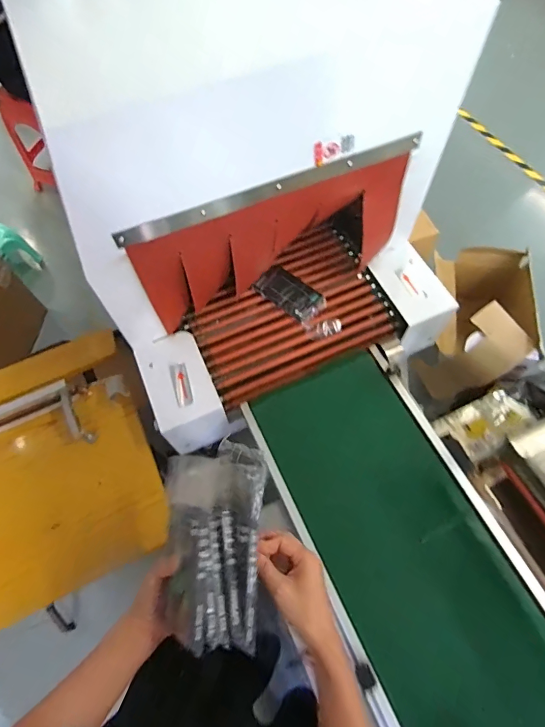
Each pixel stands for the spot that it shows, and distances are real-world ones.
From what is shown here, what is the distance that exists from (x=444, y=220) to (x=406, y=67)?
230.3cm

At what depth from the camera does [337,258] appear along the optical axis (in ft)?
3.013

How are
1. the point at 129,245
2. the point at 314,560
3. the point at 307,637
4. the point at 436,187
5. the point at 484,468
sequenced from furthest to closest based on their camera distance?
the point at 436,187
the point at 484,468
the point at 129,245
the point at 314,560
the point at 307,637

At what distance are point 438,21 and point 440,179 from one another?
2173 mm

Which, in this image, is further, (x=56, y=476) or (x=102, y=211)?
(x=56, y=476)

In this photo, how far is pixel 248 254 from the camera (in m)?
0.729

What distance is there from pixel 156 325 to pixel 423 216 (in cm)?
95.5

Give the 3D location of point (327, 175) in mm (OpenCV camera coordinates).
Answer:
(88, -299, 644)

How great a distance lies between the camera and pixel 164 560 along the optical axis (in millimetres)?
467

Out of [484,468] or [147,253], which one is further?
[484,468]

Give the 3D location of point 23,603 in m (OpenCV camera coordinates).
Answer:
(-0.428, 0.412, 0.694)

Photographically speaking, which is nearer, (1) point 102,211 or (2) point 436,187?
(1) point 102,211

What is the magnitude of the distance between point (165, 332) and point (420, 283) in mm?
540

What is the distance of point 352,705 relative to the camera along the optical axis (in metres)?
0.396

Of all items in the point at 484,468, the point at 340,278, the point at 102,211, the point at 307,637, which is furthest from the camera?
the point at 340,278

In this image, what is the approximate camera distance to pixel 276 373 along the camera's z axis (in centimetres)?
82.3

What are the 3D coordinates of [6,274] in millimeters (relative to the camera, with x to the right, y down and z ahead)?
(-1011, -337, 1536)

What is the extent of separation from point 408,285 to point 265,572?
0.636 m

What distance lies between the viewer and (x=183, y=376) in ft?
2.524

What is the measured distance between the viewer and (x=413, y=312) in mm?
832

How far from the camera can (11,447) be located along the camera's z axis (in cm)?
80.7

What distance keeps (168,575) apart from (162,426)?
32.1 centimetres

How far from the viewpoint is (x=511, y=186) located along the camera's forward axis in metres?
2.308
